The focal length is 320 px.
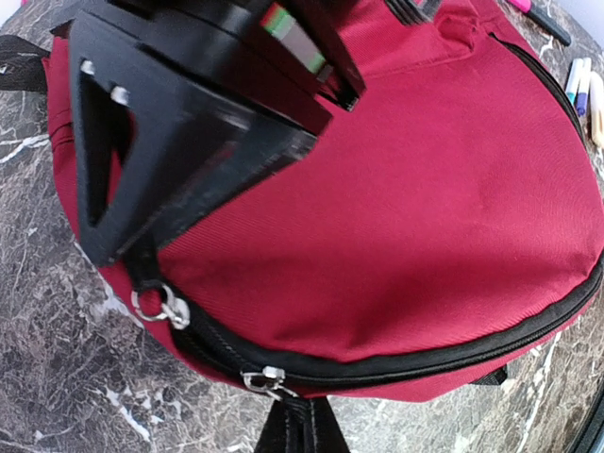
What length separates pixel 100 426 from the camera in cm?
14.9

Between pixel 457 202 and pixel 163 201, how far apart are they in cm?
15.8

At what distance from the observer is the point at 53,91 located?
0.492ft

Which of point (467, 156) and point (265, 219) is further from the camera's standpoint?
point (467, 156)

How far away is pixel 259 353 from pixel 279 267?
0.137 ft

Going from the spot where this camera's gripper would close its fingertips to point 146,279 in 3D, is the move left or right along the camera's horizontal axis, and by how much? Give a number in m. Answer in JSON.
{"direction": "left", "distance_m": 0.061}

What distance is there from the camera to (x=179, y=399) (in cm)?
15.9

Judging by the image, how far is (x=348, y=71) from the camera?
0.090 metres

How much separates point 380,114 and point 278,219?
0.092 m

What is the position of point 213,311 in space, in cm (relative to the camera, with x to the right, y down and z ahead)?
(-3.6, 3.8, 13.9)

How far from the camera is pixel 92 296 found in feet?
0.543

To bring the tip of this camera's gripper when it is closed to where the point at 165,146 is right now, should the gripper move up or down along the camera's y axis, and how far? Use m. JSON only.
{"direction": "up", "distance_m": 0.071}

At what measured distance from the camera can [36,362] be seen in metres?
0.152

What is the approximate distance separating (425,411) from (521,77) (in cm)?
24.8

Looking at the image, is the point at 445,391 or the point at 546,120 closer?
the point at 445,391

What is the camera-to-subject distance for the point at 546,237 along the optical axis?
156 millimetres

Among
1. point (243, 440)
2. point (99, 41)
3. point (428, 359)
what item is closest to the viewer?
point (99, 41)

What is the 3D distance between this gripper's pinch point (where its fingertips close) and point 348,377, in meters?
0.041

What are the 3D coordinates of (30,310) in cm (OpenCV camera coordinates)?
(-17.2, 5.4, 15.8)

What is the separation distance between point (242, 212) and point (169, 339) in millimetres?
69

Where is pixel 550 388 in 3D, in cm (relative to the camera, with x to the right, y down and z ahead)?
(20.2, 12.6, 17.6)

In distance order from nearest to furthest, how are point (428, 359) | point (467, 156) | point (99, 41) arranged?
1. point (99, 41)
2. point (428, 359)
3. point (467, 156)

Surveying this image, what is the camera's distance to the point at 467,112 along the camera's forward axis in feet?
0.617

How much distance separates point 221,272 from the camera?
14.8cm

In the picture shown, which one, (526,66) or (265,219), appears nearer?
(265,219)

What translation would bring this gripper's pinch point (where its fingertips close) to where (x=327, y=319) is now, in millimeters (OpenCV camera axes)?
(12, -13, 48)
